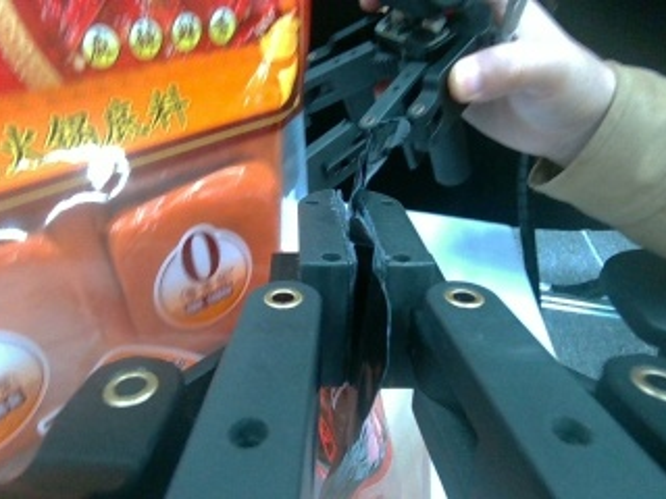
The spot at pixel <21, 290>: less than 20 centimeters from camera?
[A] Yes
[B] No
[A]
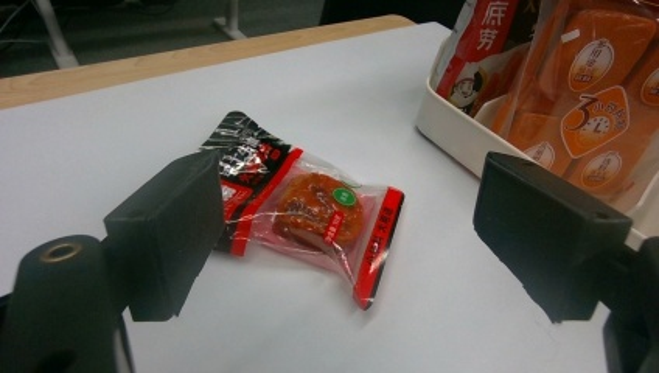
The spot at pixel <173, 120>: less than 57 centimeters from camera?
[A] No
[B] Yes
[B]
